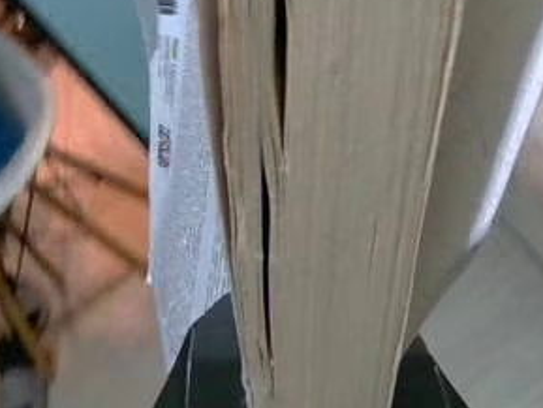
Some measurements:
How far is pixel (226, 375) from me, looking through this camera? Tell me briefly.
The camera sees pixel (226, 375) at a depth of 7.6 centimeters.
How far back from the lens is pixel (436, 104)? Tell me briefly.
The range from the camera to pixel (436, 104) is 6.2 centimeters.
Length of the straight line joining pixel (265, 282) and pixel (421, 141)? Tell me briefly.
The Euclidean distance from pixel (265, 282) to pixel (421, 141) measures 1.8 centimeters.
